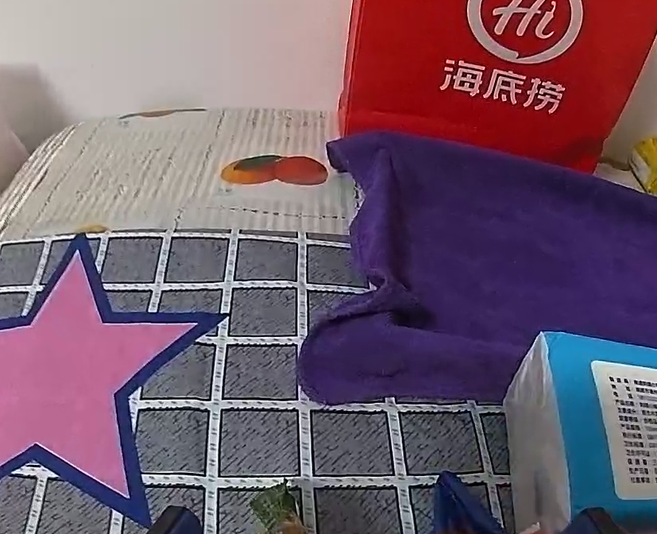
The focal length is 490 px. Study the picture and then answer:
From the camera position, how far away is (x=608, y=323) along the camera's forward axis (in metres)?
0.281

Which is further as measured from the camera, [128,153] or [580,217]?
[128,153]

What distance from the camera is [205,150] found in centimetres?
40.2

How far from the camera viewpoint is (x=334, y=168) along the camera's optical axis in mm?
382

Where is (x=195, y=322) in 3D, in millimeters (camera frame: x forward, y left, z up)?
(259, 73, -28)

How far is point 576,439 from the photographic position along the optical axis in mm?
157

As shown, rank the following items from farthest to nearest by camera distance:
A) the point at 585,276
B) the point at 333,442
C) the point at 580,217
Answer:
the point at 580,217 → the point at 585,276 → the point at 333,442

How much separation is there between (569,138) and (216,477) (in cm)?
36.1

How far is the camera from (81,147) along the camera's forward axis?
1.335 ft

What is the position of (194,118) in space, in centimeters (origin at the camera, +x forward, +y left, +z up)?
(44.7, 13.0, 14.8)

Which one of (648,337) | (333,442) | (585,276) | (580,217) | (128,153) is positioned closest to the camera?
(333,442)

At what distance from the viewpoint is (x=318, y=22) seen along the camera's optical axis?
42.0 centimetres

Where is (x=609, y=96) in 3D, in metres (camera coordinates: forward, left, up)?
(0.334, -0.218, 0.152)

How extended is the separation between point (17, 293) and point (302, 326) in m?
0.185

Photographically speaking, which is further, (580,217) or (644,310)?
(580,217)

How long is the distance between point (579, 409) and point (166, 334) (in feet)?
0.671

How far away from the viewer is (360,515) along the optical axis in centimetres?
18.6

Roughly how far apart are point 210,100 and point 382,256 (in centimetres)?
30.6

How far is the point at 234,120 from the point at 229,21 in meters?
0.099

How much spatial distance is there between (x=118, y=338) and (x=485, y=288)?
0.218m

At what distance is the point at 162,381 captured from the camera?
0.753 feet

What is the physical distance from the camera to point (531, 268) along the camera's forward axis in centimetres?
31.4

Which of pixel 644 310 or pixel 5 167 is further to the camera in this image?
pixel 5 167
